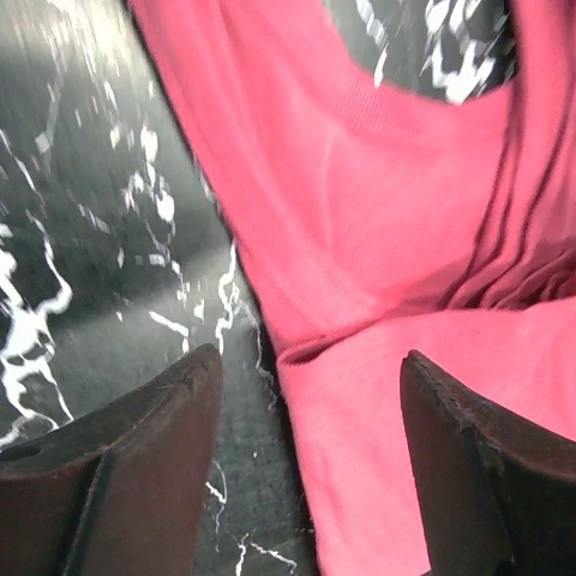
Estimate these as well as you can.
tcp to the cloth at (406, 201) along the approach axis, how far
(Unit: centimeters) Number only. 9.1
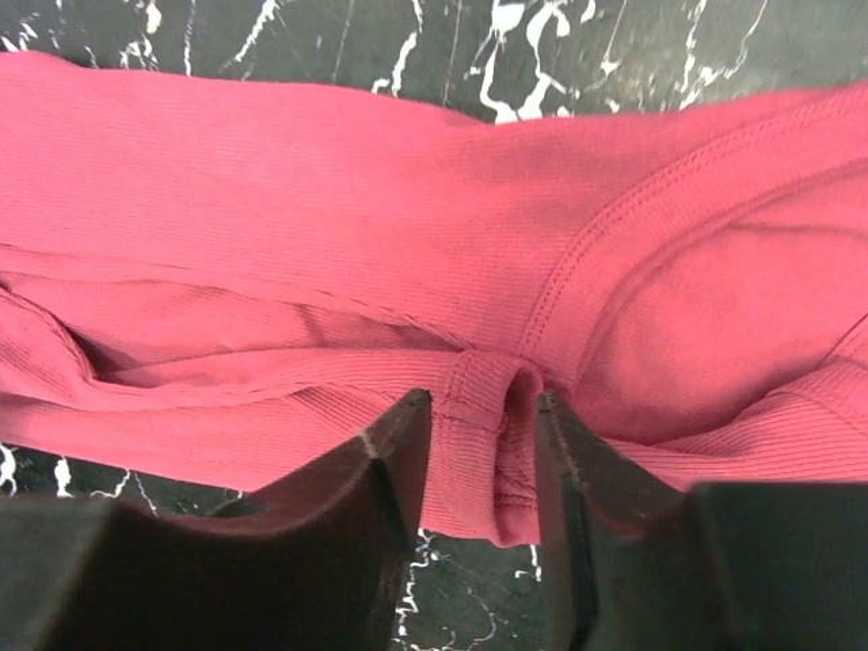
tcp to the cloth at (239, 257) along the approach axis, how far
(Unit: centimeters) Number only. 7.0
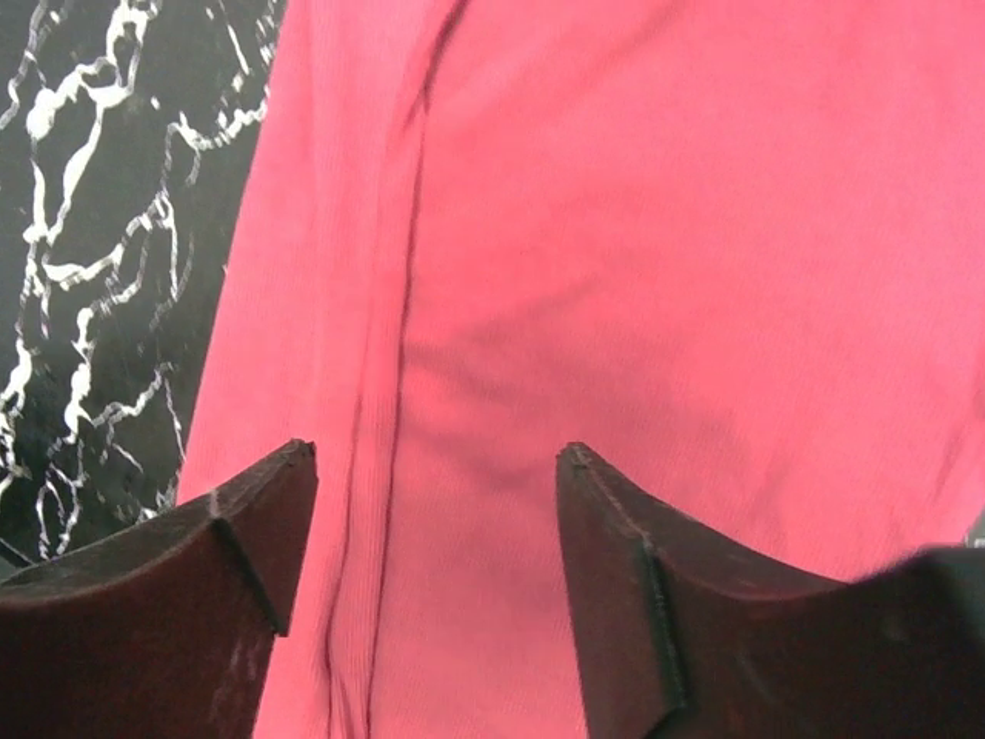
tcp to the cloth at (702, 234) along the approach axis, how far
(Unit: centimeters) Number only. 7.3
